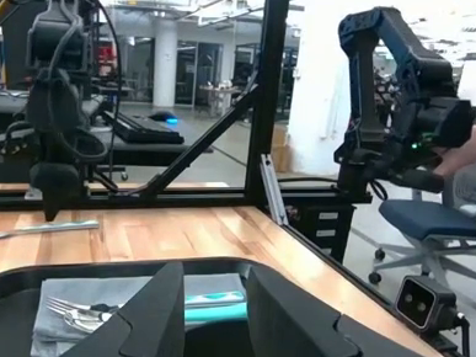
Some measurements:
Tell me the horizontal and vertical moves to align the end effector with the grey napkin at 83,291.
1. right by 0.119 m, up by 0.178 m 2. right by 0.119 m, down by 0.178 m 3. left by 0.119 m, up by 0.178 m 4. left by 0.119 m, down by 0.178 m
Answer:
4. left by 0.119 m, down by 0.178 m
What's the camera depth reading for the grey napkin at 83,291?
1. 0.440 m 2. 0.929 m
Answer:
1. 0.440 m
